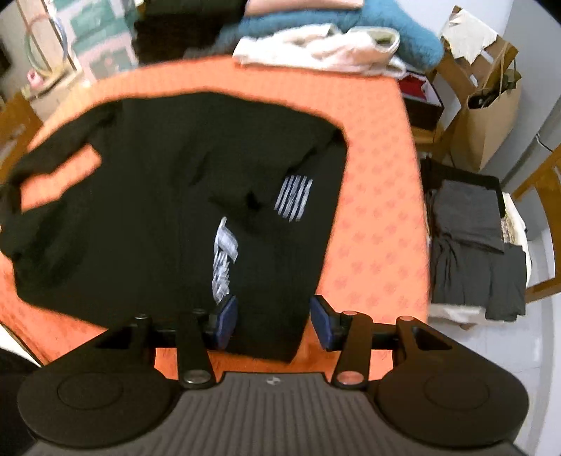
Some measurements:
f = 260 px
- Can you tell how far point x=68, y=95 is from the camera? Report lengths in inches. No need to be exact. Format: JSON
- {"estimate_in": 19}
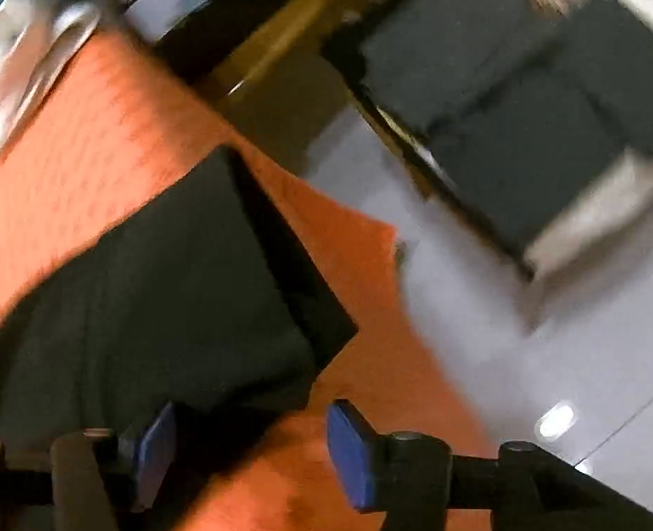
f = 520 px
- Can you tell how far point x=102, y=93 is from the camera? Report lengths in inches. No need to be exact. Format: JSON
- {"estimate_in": 15}
